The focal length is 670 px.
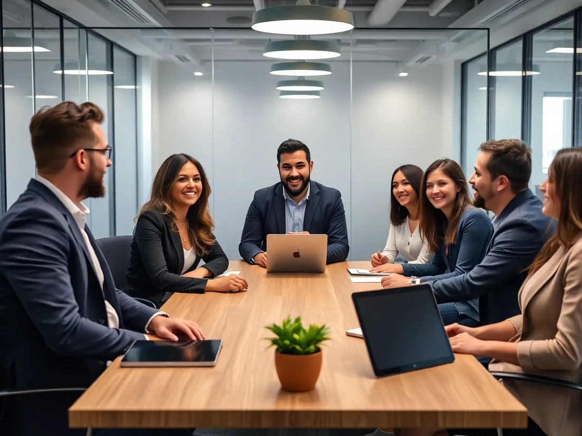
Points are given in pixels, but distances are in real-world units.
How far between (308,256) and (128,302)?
4.55 feet

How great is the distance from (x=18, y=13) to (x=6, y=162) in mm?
1283

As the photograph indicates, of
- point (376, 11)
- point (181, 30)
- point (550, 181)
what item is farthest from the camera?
point (376, 11)

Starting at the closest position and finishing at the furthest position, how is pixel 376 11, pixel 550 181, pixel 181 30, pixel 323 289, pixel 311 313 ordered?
1. pixel 550 181
2. pixel 311 313
3. pixel 323 289
4. pixel 181 30
5. pixel 376 11

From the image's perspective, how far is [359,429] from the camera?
3563 millimetres

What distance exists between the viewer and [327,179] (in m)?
6.93

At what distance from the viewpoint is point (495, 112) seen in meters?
7.39

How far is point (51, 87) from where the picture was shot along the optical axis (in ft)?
20.1

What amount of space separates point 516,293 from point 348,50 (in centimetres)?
457

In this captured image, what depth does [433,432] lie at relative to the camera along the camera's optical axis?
2565 mm

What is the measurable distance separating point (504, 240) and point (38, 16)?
488cm

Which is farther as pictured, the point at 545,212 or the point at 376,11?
the point at 376,11

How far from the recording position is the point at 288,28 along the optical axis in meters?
3.59

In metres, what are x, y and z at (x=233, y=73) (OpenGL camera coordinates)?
(-0.60, 1.49, -6.87)

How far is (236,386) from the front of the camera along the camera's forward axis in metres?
1.77

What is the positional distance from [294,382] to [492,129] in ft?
20.0

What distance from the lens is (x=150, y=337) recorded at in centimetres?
236

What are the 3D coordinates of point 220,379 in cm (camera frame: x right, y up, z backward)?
(-19, -44, -183)

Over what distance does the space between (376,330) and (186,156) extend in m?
2.22

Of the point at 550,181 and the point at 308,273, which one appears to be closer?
the point at 550,181

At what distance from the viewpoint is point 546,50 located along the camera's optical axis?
6720 millimetres

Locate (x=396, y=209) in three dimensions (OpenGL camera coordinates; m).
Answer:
(0.71, 0.06, -4.47)
